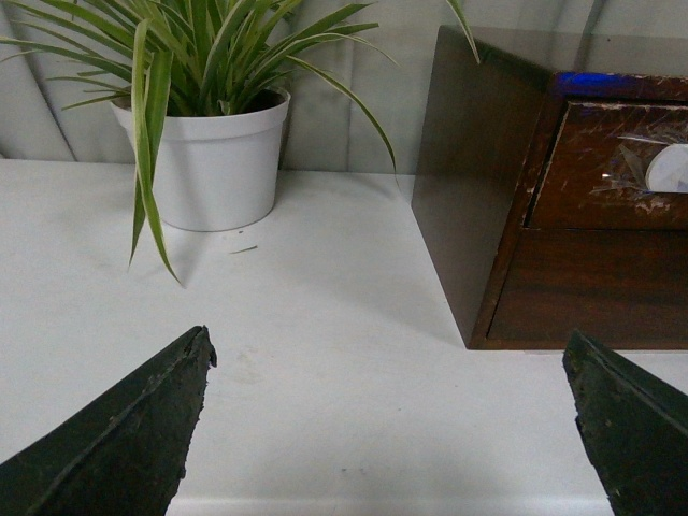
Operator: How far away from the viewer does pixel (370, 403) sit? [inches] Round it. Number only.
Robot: 11
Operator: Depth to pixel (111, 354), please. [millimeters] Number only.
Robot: 314
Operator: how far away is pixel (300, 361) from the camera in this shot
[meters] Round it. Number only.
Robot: 0.32
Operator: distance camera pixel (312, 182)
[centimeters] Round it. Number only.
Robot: 59
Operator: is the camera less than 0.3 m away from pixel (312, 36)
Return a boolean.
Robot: False
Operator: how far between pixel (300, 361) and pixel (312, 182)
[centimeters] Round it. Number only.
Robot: 33
